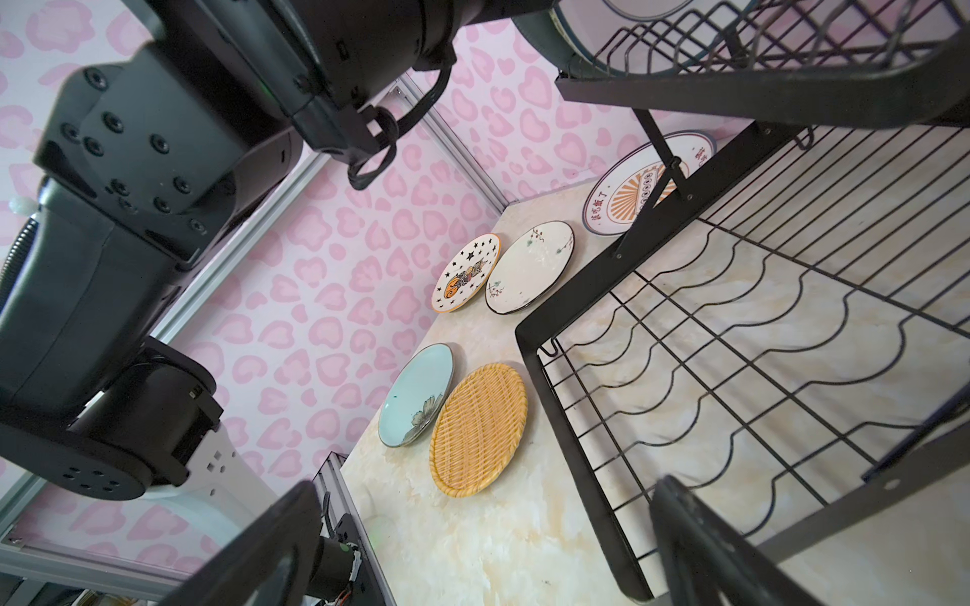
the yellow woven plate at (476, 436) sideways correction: 0.004m to the left
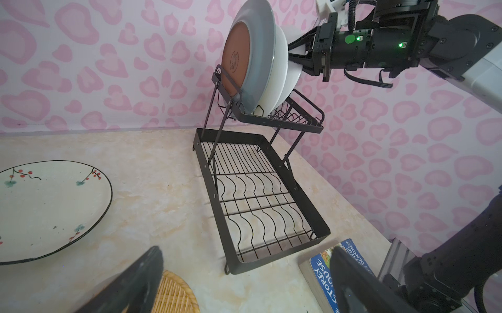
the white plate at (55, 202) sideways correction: 0.361m to the left
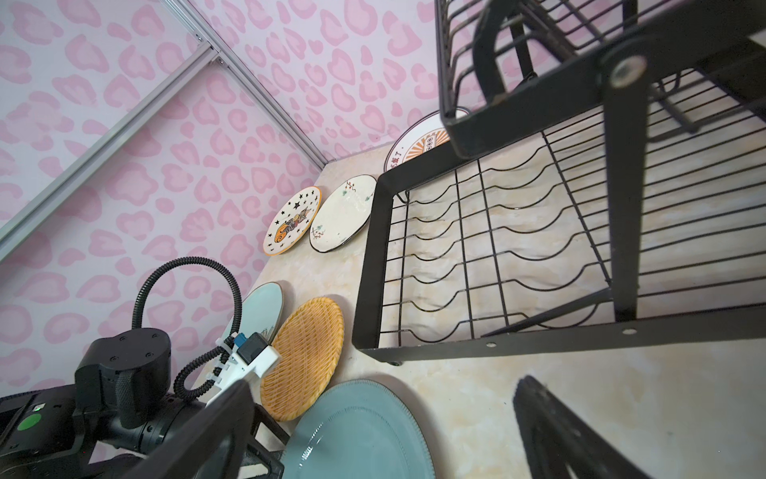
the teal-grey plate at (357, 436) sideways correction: 0.025m to the left
